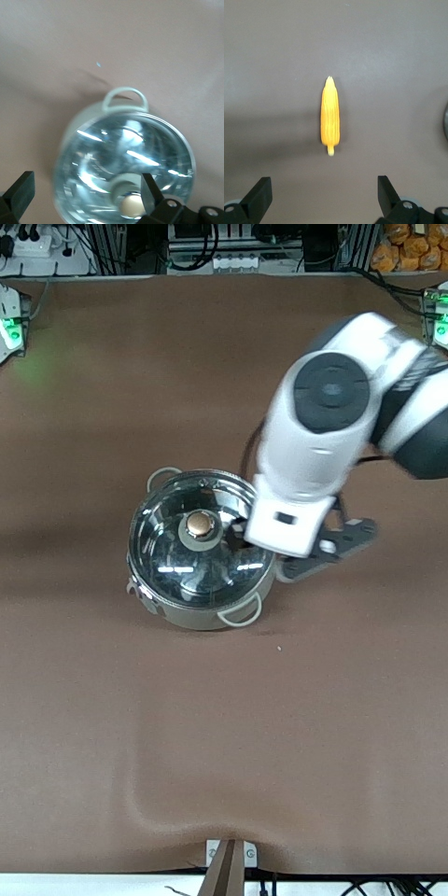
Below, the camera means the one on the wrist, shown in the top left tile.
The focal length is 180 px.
How far must the jaws travel forward to reach the level of the lid at pixel x=135, y=140 in centimeters? No need to be exact. Say it as you would aloud.
Twenty-two centimetres.
Is my end effector aligned on the lid at pixel x=135, y=140 inside 4 centimetres? Yes or no?
No.
